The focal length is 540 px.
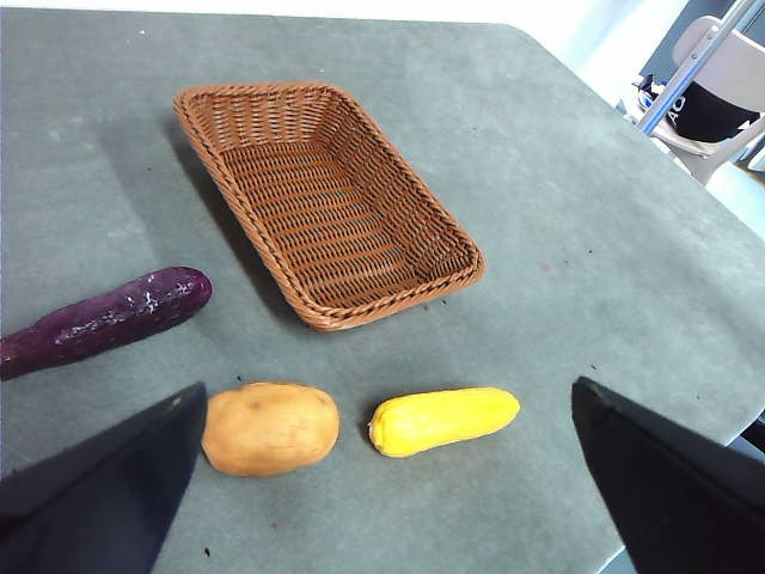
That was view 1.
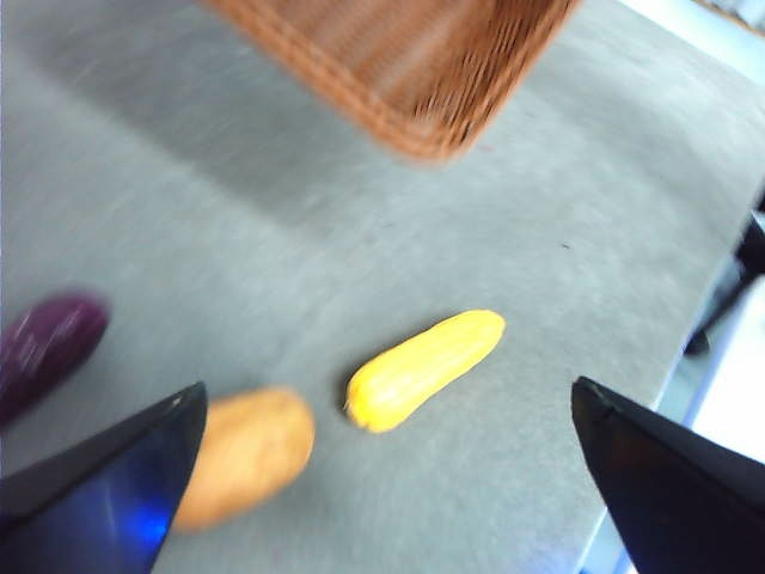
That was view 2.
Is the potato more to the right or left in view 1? left
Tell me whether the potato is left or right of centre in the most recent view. left
